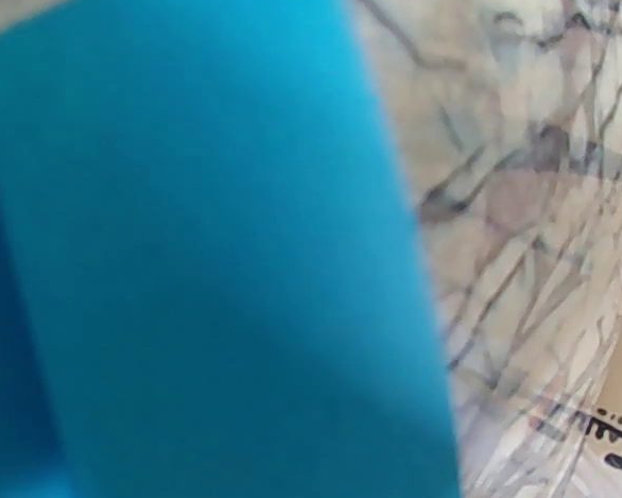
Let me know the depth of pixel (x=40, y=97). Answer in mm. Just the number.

57

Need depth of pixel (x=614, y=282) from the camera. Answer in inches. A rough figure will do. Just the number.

18

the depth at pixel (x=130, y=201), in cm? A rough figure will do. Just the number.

7

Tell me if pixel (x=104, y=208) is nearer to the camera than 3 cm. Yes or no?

No.

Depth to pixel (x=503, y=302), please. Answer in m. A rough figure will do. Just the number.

0.22

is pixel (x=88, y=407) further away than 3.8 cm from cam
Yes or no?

Yes.

